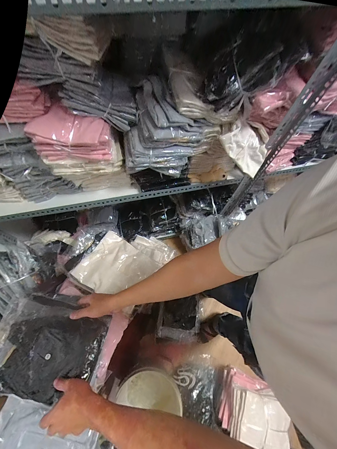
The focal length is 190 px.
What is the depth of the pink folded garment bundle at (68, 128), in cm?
59.2
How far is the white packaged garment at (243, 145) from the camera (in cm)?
68.5
